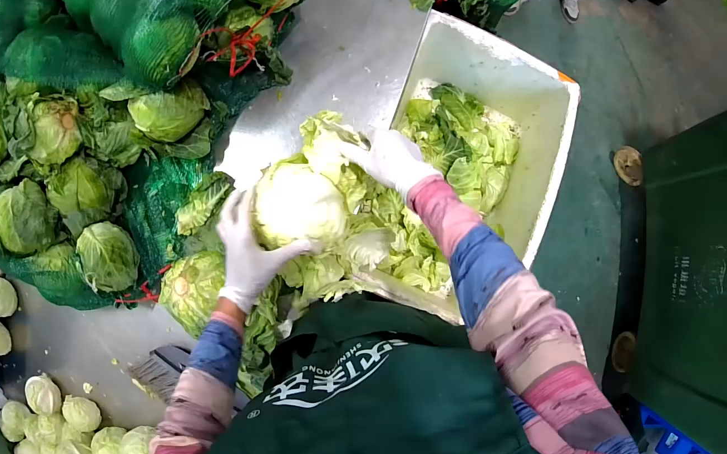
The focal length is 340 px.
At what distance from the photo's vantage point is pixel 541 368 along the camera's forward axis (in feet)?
0.821

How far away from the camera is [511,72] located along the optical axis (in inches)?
30.33

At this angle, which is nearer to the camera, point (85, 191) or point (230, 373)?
point (230, 373)

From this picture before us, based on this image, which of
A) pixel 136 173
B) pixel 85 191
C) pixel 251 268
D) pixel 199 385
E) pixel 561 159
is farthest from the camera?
pixel 561 159

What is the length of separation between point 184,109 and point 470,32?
66.8 cm

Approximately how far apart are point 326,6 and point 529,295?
65.7 centimetres

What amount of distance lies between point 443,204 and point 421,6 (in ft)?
1.563

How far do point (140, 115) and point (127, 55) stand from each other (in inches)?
5.06

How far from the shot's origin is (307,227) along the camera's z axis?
0.462m

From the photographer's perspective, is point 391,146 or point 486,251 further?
point 391,146

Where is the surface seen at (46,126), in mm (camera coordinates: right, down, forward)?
(-543, -168, 380)

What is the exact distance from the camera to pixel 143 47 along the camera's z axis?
36.6 cm

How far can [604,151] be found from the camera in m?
1.335

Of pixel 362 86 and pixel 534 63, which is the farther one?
pixel 534 63

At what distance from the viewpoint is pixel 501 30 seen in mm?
1425

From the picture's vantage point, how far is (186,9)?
0.365m

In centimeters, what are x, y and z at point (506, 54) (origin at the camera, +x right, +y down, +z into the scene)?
(37.1, -41.2, 71.5)

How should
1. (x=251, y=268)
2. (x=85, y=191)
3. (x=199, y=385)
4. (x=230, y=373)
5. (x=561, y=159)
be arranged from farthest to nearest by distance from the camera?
1. (x=561, y=159)
2. (x=85, y=191)
3. (x=251, y=268)
4. (x=230, y=373)
5. (x=199, y=385)

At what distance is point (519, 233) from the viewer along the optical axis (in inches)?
29.84

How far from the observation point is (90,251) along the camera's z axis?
46.5cm

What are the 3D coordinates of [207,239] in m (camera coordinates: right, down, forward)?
(-0.278, 0.026, 0.566)

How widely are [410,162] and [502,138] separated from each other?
662 mm

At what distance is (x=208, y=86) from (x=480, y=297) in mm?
575
